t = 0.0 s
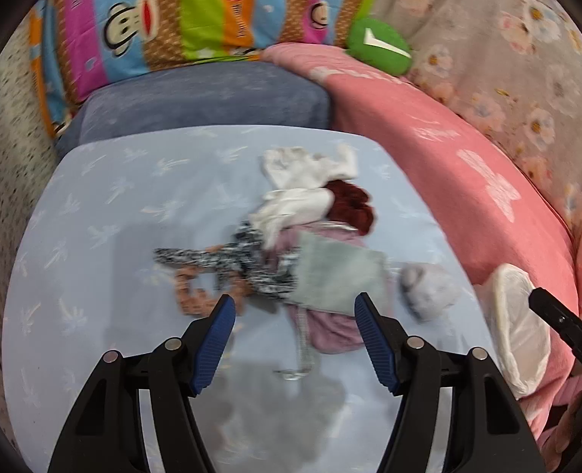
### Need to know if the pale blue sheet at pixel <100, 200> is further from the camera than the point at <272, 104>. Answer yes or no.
no

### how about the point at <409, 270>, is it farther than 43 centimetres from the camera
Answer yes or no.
no

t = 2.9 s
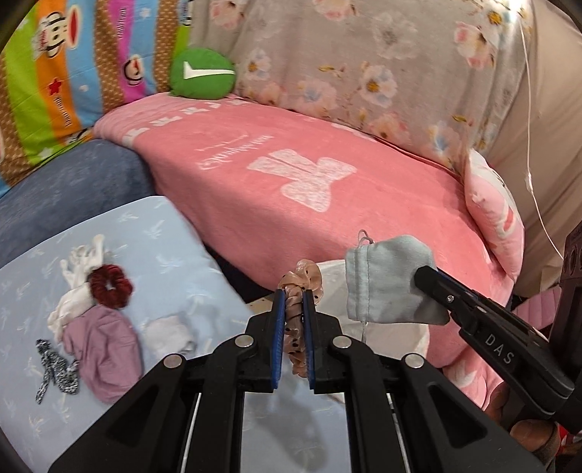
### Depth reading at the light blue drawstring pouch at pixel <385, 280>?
17.2 centimetres

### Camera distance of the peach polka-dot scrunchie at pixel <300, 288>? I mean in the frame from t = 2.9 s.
11.9 centimetres

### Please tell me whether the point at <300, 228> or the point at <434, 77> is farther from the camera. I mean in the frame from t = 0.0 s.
the point at <434, 77>

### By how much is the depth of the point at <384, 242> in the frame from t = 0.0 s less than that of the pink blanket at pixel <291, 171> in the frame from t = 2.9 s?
27.1 centimetres

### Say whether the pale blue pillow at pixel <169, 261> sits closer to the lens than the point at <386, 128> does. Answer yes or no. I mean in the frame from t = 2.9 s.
yes

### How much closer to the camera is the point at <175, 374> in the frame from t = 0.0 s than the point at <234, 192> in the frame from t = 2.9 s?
41.7 centimetres

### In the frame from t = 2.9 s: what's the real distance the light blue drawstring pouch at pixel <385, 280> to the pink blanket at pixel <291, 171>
43.1 centimetres

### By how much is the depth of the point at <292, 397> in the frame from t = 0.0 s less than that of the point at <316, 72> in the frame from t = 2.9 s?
64.9 centimetres

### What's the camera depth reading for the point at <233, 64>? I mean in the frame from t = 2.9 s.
95.7 centimetres

